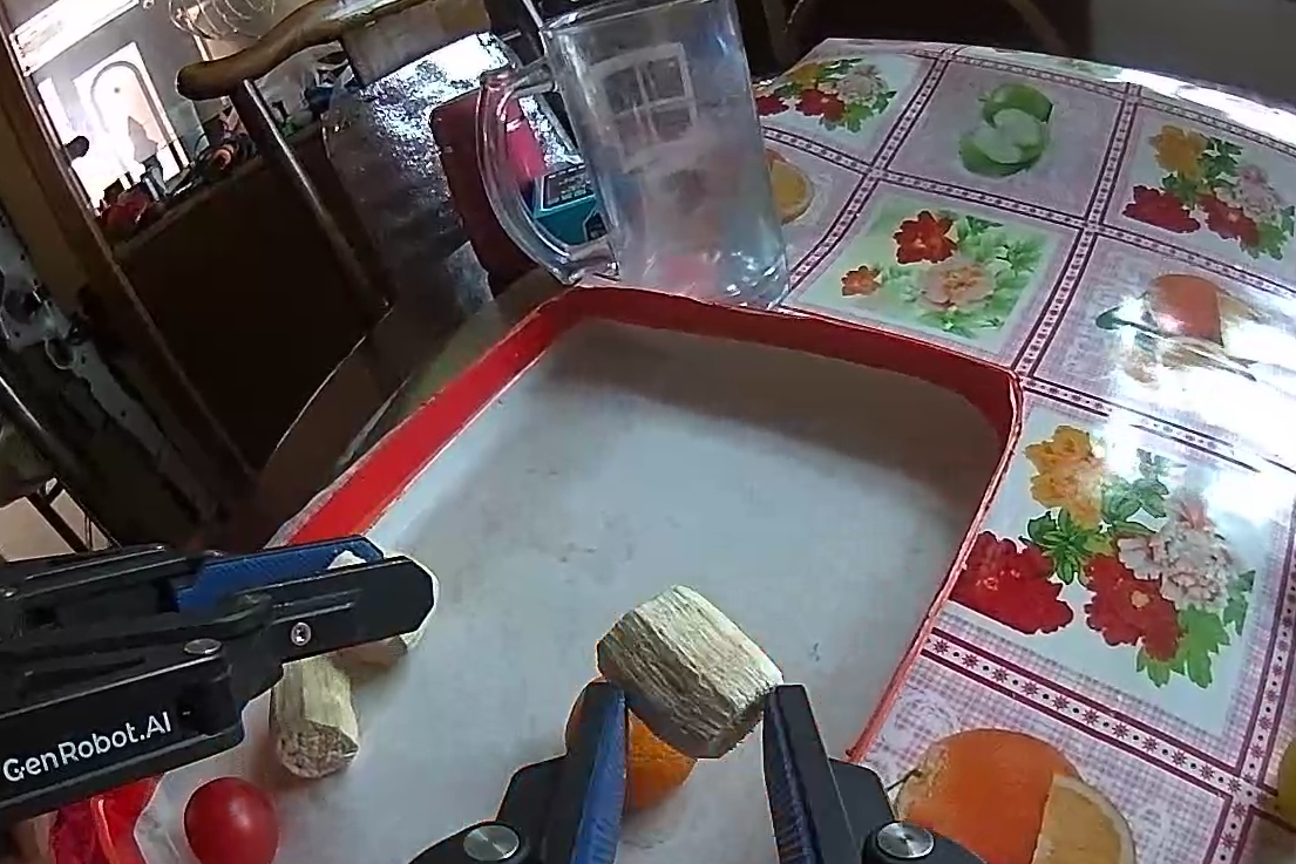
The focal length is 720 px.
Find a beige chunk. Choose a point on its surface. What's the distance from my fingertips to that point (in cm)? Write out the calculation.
Where the fingertips would meet: at (695, 718), depth ≈ 12.9 cm
Beige chunk: at (700, 682), depth ≈ 11.6 cm
Ahead = object depth - fingertip depth = 11.6 - 12.9 = -1.3 cm
Right of the fingertips ≈ 0.1 cm
Down from the fingertips ≈ -1.0 cm
Distance = sqrt(ahead^2 + right^2 + down^2) = sqrt((-1.3)^2 + 0.1^2 + (-1.0)^2) = 1.6 cm
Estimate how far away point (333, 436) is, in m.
0.40
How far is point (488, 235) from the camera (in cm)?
46.8
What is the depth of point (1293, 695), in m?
0.15
